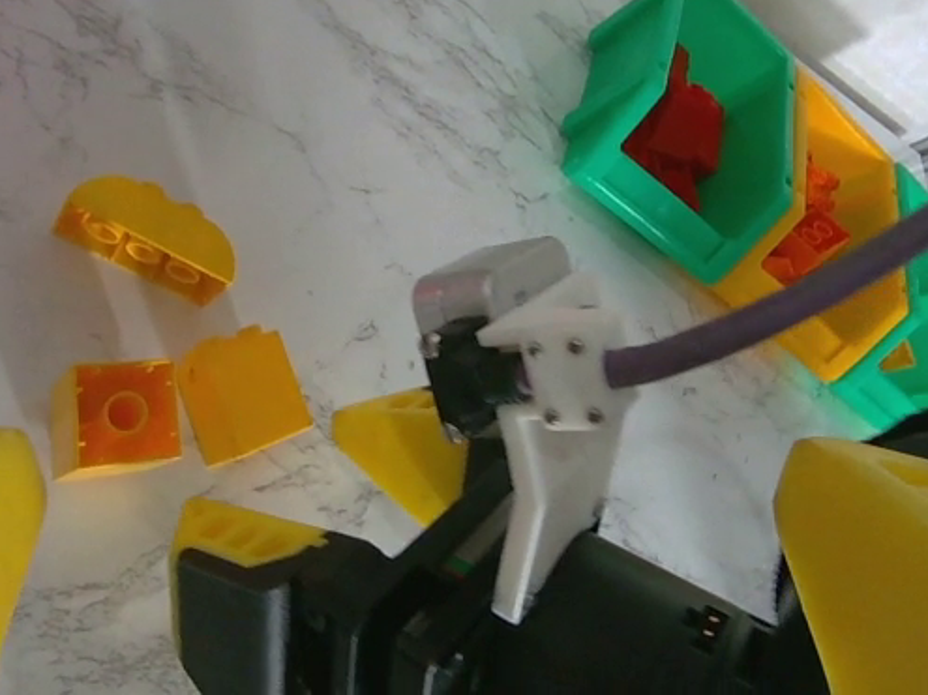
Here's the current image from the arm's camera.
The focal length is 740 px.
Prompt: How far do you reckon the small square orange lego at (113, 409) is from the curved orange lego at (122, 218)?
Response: 0.068 m

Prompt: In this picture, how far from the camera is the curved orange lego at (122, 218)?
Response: 0.255 m

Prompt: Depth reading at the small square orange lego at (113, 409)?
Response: 0.225 m

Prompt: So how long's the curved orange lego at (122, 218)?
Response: 0.062 m

